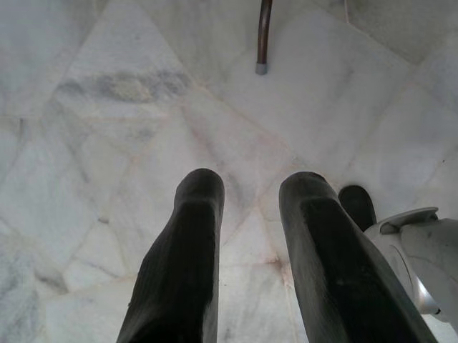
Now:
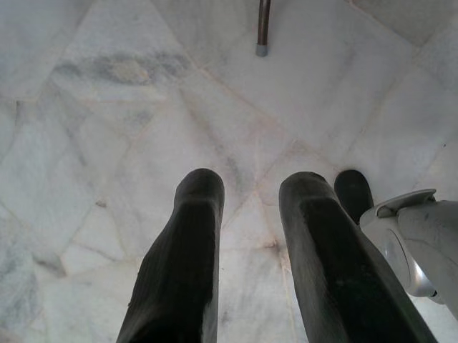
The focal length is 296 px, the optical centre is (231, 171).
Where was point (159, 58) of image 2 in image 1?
[161, 76]
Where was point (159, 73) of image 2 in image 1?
[160, 91]
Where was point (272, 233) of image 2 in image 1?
[274, 249]
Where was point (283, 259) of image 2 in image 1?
[285, 275]
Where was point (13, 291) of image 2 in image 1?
[14, 308]
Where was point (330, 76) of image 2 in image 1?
[329, 93]
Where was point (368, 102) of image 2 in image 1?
[367, 119]
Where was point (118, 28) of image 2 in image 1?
[120, 47]
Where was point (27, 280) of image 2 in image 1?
[29, 297]
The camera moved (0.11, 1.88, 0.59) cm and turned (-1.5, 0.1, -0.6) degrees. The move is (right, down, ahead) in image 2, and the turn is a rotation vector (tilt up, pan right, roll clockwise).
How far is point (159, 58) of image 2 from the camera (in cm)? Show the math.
In image 1: (161, 76)
Lens distortion: small
Corrected for the turn = (161, 76) rotated by (1.5, -0.1, 0.6) degrees = (161, 67)
Parallax in y = 67 - 58 = 9 px, too small to triangulate
Depth ≈ 68.3 cm
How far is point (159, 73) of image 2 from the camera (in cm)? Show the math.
In image 1: (160, 91)
Lens distortion: small
Corrected for the turn = (160, 91) rotated by (1.5, -0.1, 0.6) degrees = (160, 82)
Parallax in y = 82 - 73 = 9 px, too small to triangulate
Depth ≈ 68.4 cm
